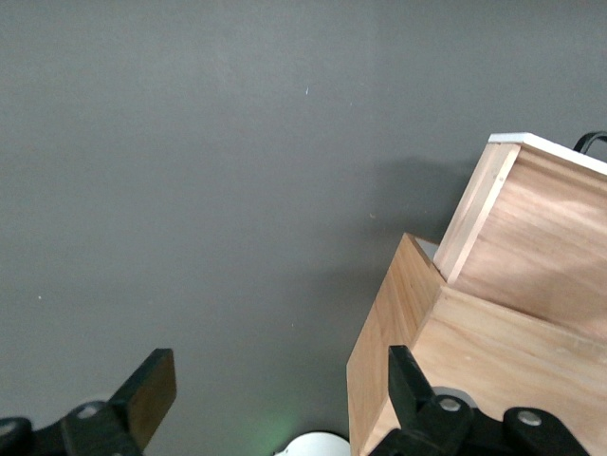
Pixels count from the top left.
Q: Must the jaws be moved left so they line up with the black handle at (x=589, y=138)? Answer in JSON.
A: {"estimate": false}
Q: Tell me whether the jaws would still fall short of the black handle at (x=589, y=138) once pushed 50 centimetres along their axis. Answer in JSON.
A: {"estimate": false}
